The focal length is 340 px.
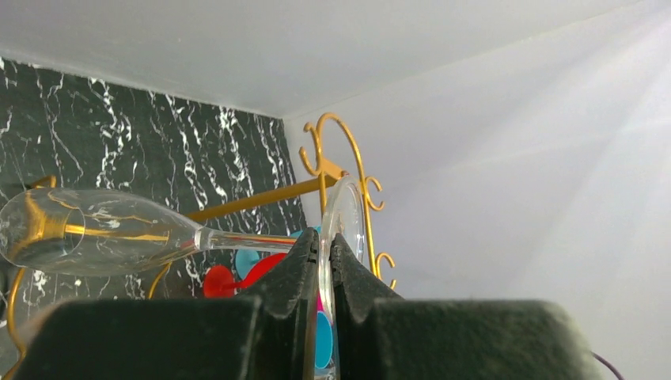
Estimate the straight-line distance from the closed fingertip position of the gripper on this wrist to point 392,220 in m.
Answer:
0.77

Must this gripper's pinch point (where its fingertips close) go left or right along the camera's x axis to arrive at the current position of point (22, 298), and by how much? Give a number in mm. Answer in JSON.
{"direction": "left", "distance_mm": 300}

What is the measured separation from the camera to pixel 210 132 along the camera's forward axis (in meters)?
0.65

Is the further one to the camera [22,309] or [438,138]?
[438,138]

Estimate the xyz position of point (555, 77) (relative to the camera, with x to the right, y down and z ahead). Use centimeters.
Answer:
(49.4, -25.3, 74.1)

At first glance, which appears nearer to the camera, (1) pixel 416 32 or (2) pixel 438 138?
(1) pixel 416 32

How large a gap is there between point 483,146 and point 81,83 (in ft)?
2.54

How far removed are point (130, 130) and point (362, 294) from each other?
521 mm

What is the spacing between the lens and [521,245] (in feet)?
2.57

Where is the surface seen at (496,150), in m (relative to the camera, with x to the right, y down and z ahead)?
(0.388, -0.101, 0.791)

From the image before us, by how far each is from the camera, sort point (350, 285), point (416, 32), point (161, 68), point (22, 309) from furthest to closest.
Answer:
point (416, 32) → point (161, 68) → point (22, 309) → point (350, 285)

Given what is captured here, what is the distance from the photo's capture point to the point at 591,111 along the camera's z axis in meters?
0.72

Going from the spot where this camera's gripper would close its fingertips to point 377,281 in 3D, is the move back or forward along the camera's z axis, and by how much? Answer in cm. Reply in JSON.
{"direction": "back", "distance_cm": 6.3}

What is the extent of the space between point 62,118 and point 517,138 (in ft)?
2.73

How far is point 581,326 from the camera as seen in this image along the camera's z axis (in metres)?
0.75

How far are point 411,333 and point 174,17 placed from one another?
466 millimetres

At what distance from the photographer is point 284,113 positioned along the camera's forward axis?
0.90 m

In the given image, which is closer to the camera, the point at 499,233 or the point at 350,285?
the point at 350,285

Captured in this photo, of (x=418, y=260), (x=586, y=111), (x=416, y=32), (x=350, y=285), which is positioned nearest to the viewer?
(x=350, y=285)

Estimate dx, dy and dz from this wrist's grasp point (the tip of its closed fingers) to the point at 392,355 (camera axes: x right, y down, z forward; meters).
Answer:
(0.008, -0.003, -0.119)

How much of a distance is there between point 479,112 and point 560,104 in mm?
163

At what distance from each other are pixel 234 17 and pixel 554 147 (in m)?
0.70

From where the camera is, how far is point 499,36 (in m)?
0.72

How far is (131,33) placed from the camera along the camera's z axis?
40.5 cm

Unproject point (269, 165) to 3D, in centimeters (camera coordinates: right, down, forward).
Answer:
(-14.4, -6.6, 82.5)

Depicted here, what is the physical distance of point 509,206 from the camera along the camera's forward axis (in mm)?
789

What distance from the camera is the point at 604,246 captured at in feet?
2.37
